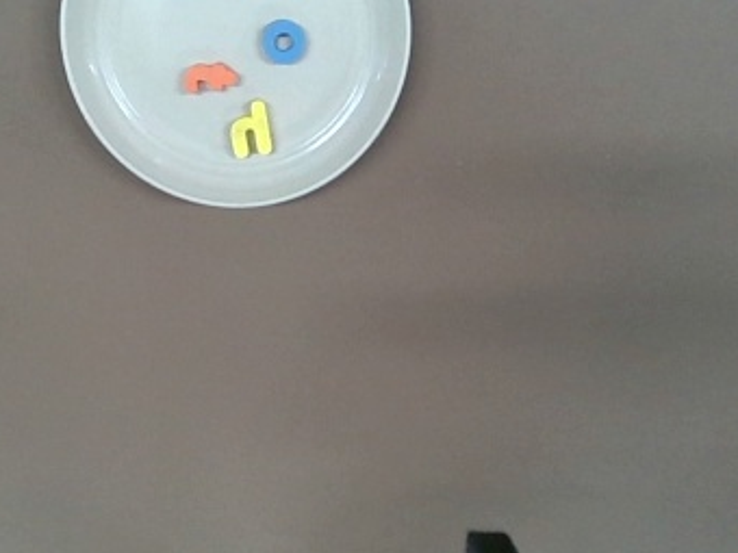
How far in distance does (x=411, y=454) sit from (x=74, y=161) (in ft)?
1.00

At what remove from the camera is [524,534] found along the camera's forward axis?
25.01 inches

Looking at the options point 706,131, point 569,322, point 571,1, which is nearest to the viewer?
point 571,1

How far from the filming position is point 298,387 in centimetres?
57.4

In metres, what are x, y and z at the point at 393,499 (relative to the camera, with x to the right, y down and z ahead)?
(0.017, 0.160, 0.614)

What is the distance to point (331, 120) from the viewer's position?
50.4cm

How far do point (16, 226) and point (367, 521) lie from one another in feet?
1.06

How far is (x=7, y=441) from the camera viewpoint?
56.7 centimetres

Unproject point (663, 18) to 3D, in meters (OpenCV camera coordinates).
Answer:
(0.174, -0.154, 0.512)

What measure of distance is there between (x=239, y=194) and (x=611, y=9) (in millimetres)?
246

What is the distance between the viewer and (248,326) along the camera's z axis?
555mm

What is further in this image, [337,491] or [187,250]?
[337,491]

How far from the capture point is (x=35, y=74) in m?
0.48

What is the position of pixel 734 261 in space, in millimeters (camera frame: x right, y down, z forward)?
(237, -10, 573)

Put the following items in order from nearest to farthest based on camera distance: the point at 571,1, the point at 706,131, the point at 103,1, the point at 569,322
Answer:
the point at 103,1, the point at 571,1, the point at 706,131, the point at 569,322

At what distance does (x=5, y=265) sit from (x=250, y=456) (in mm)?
213

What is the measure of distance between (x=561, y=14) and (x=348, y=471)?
0.34 meters

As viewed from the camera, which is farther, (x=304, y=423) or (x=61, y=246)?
(x=304, y=423)

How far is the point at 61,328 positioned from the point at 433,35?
0.993 ft

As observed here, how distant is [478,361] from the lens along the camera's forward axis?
581 mm

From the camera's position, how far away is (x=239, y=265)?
0.54m

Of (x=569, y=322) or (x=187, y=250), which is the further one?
(x=569, y=322)

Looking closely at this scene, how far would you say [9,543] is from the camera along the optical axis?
1.958 ft
